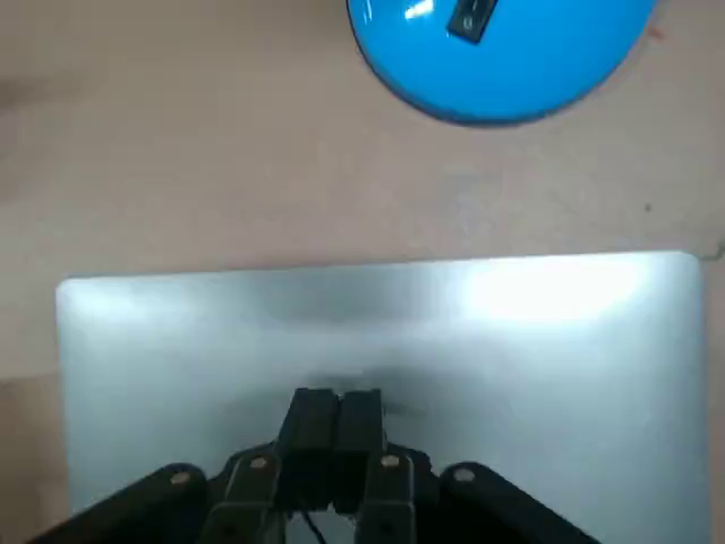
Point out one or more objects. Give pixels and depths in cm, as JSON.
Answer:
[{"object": "small black switch", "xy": [467, 20], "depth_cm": 17.3}, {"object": "silver laptop", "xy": [476, 340], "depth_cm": 20.3}]

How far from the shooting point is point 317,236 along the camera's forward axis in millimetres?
215

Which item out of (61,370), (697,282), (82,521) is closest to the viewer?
(82,521)

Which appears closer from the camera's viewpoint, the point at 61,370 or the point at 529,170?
the point at 529,170

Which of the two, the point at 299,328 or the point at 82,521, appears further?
the point at 299,328

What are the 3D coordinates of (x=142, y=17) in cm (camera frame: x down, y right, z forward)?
(-13.2, -11.4, 22.0)

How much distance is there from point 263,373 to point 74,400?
102 millimetres

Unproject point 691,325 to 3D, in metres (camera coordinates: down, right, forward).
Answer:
(0.022, 0.146, 0.194)

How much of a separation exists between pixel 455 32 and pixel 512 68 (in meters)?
0.032

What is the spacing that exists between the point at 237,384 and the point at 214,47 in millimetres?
168

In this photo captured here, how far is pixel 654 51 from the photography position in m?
0.198

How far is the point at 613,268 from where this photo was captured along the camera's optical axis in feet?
0.645

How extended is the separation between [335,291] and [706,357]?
0.173 meters

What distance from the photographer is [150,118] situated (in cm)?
22.2

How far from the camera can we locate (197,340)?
0.216 metres

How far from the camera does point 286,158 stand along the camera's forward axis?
0.215 meters

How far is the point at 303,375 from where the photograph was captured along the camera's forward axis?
0.211 m

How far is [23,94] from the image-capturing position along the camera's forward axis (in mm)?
228
